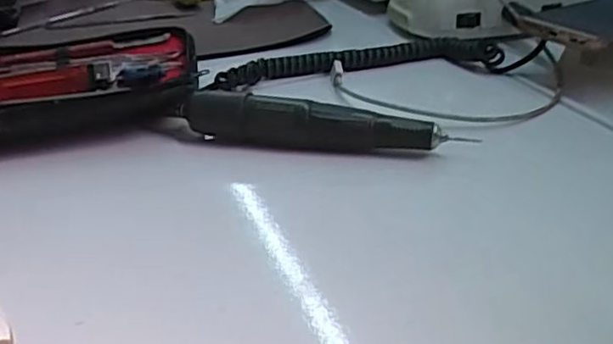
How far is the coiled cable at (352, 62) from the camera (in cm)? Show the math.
Edges: (223, 71), (539, 53)
True size ≈ 23.4 cm
Size in pixels = √((539 − 223)² + (71 − 53)²) = 317 px
Focal length ≈ 630 px
Distance = focal length × true size / size in pixels = 630 × 23.4 / 317 = 46.5 cm
